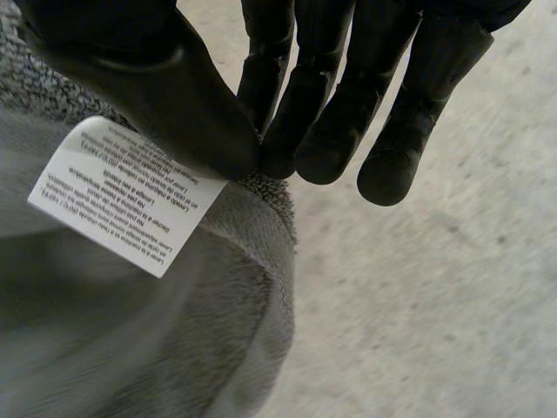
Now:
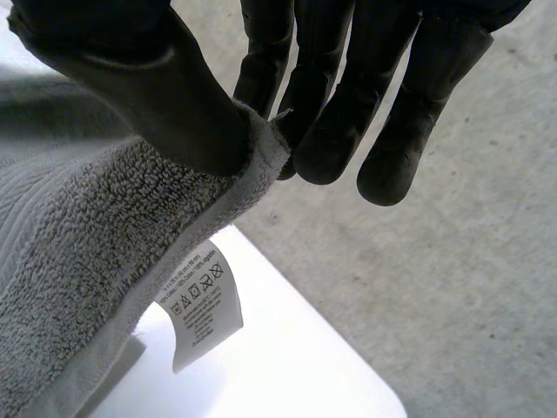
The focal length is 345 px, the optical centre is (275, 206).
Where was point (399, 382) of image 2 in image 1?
out of view
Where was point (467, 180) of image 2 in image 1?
[425, 390]
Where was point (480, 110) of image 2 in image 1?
[429, 295]
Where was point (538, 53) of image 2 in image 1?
[481, 234]
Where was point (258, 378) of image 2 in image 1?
out of view
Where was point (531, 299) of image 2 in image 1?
out of view
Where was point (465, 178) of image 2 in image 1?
[421, 387]
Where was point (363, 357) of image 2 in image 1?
out of view
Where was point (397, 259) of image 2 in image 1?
out of view
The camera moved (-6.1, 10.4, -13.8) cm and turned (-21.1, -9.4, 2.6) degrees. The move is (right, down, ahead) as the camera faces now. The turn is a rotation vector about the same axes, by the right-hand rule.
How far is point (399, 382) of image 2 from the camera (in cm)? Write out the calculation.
Same point in image 1: out of view, so can't triangulate
Estimated depth: about 66.4 cm
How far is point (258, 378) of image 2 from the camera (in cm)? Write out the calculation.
Same point in image 1: out of view, so can't triangulate
Estimated depth: about 43.0 cm
